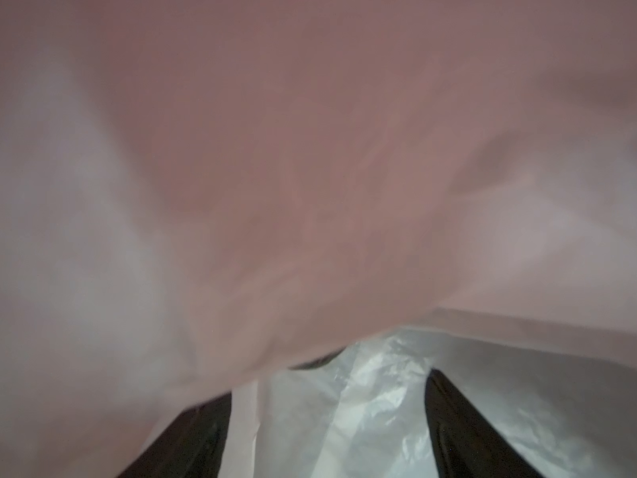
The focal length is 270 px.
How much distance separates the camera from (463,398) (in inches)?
3.02

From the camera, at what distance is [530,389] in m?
0.11

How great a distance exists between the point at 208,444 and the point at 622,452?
0.14 metres

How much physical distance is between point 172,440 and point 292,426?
0.12m

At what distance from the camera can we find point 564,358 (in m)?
0.10

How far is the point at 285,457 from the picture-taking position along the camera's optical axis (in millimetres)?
174

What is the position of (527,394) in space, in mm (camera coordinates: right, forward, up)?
(83, 106, -58)

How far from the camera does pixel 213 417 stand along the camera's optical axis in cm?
7.9

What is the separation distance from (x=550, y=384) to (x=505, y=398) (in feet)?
0.06

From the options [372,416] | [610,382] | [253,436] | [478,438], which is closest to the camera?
[478,438]

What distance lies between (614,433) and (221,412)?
13.4 cm

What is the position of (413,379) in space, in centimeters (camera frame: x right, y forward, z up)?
(4.6, 13.1, -6.4)

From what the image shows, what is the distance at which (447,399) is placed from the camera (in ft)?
0.25

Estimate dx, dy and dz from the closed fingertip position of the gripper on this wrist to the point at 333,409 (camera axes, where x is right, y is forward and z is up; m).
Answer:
(0.007, 0.060, -0.043)

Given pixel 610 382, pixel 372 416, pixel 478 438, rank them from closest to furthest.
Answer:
1. pixel 478 438
2. pixel 610 382
3. pixel 372 416

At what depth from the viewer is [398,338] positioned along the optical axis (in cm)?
13.6

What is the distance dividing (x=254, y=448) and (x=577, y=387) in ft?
0.60

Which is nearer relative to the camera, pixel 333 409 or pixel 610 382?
pixel 610 382

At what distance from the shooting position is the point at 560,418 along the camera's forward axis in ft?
0.33

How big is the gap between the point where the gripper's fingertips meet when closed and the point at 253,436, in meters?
0.13

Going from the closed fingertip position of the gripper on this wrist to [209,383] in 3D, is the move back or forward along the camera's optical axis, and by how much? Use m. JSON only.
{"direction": "forward", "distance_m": 0.097}

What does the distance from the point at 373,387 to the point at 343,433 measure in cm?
3.3

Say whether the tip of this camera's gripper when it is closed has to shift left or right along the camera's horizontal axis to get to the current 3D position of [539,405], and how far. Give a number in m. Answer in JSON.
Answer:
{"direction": "right", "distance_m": 0.085}

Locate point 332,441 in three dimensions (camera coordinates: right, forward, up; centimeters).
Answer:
(0.8, 15.6, -10.8)

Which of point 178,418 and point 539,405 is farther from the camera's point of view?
point 539,405

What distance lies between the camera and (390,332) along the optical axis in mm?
139

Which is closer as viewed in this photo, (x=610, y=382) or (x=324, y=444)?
(x=610, y=382)
